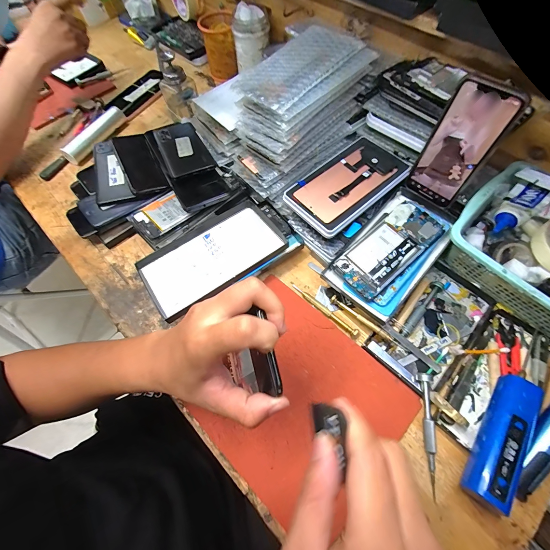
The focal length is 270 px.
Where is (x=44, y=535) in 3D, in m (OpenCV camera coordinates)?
(-0.185, 0.209, 0.216)

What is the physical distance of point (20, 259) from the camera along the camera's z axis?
61.3 cm

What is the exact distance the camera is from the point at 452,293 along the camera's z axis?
382 millimetres

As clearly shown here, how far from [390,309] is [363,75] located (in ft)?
1.052

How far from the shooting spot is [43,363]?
11.77 inches

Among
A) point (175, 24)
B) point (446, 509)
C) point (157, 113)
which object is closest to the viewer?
point (446, 509)

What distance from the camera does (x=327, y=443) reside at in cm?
17.1

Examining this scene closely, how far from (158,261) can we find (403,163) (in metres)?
0.392

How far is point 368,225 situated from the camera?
391 mm

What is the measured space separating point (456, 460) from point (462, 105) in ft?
1.333

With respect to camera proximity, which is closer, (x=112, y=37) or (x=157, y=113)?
(x=157, y=113)

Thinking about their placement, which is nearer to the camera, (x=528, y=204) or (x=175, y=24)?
(x=528, y=204)

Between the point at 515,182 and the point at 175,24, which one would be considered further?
the point at 175,24

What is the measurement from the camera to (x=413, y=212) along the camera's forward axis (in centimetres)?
38.0

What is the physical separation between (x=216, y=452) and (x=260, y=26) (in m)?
0.682

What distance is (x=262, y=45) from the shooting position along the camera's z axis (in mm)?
516

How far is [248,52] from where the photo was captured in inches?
20.81

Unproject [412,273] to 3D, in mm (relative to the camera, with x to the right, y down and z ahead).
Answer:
(183, -2, 358)

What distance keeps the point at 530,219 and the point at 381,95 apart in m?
0.272

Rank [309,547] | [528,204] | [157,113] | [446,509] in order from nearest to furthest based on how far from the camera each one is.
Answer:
[309,547], [446,509], [528,204], [157,113]

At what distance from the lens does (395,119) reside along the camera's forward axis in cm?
38.9

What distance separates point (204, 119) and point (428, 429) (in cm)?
51.9

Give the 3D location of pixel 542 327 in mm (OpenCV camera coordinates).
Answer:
(338, 66, 340)
